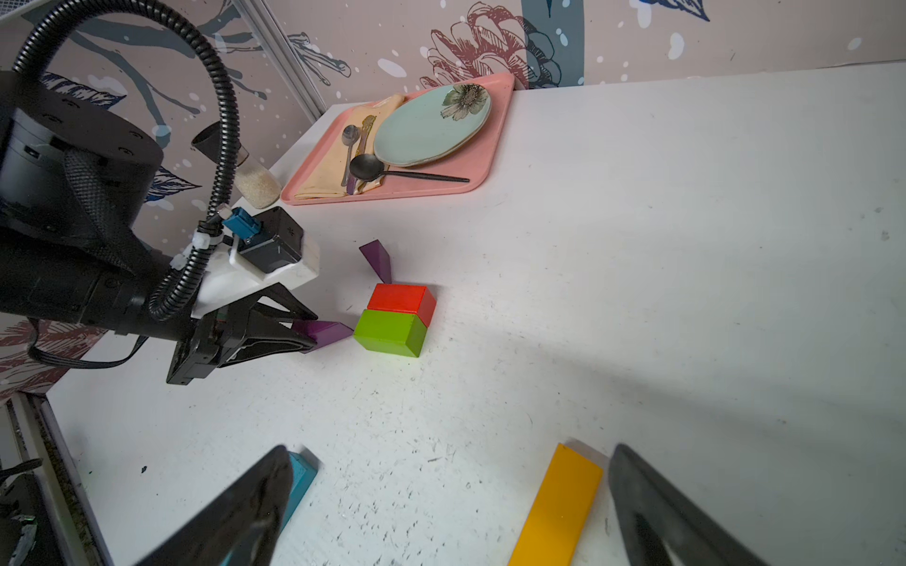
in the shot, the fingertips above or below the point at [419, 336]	below
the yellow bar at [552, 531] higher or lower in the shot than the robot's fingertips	lower
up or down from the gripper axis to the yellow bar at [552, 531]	down
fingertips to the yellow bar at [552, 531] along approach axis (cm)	4.5
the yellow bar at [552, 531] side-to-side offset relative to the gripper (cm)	right 6.0
